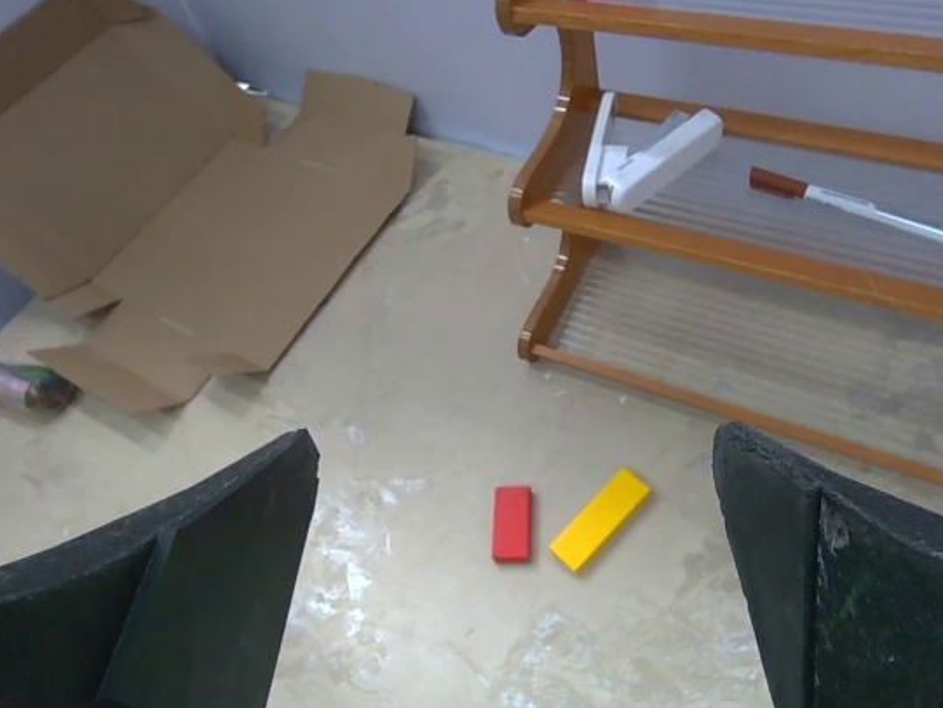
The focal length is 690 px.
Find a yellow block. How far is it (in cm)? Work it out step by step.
Pixel: (598, 522)
Edges: (561, 561), (638, 477)
Span in pixels = √((638 − 561)² + (561 − 477)²) = 114 px
Physical span ≈ 8.8 cm
Distance = focal length × physical span / span in pixels = 690 × 8.8 / 114 = 53.3 cm
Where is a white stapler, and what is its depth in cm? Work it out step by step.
Pixel: (621, 177)
Edges: (590, 146), (690, 166)
Span in pixels = √((690 − 590)² + (166 − 146)²) = 102 px
Physical span ≈ 7.4 cm
Distance = focal length × physical span / span in pixels = 690 × 7.4 / 102 = 50.1 cm
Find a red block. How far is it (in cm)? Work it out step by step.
Pixel: (513, 499)
Edges: (511, 562), (514, 488)
Span in pixels = √((514 − 511)² + (562 − 488)²) = 74 px
Physical span ≈ 5.9 cm
Distance = focal length × physical span / span in pixels = 690 × 5.9 / 74 = 55.0 cm
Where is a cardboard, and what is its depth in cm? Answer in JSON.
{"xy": [114, 173], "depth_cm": 80.9}
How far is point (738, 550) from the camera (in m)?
0.134
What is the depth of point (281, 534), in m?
0.126
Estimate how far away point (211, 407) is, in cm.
67.0
